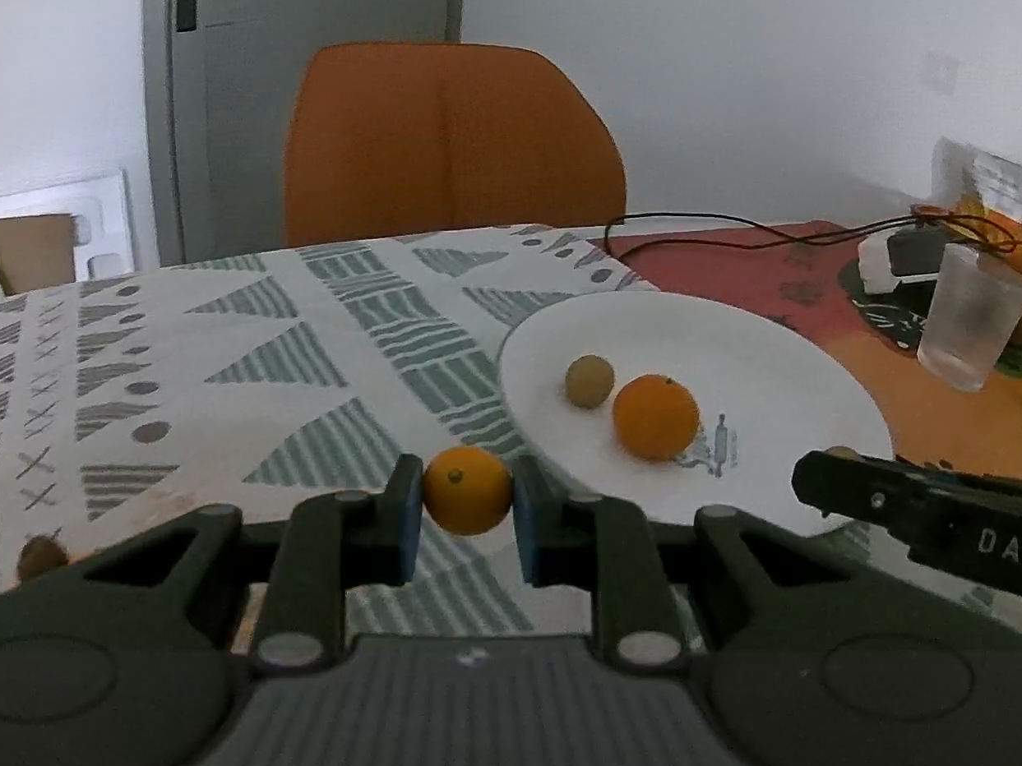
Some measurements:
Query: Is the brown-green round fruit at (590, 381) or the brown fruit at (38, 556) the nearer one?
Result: The brown fruit.
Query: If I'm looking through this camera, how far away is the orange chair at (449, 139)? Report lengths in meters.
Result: 0.790 m.
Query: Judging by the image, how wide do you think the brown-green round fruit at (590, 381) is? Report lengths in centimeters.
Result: 2.6 cm.
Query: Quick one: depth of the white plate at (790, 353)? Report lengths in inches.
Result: 13.0 in.
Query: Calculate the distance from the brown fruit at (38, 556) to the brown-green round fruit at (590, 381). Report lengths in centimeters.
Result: 26.9 cm.
